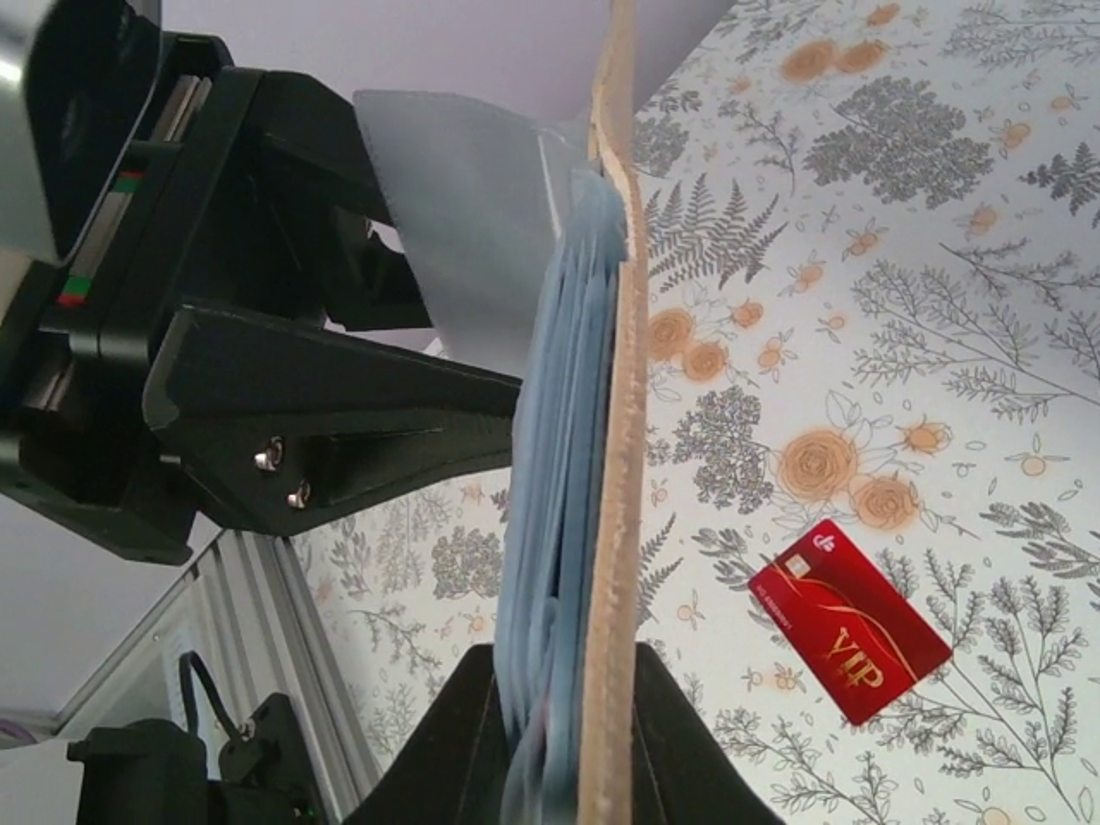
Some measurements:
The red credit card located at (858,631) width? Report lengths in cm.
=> about 5.3 centimeters
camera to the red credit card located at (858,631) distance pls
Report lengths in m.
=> about 0.340 meters
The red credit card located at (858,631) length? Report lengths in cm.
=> about 8.3 centimeters
